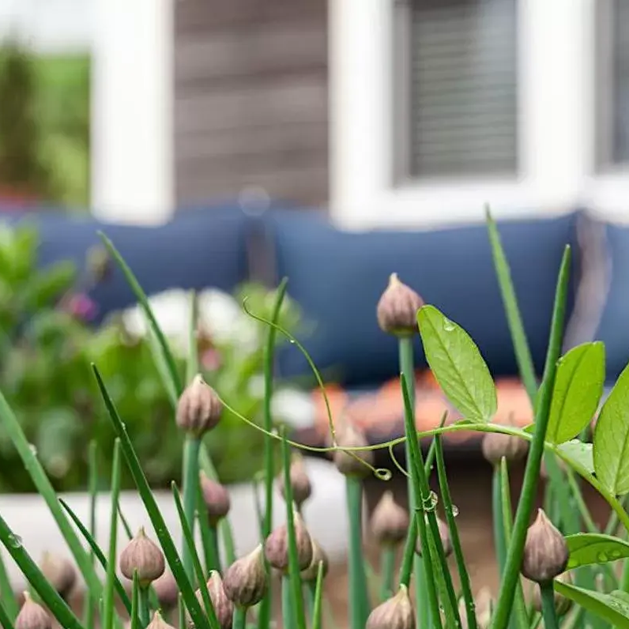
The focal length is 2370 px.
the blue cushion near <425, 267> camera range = 4.28 metres
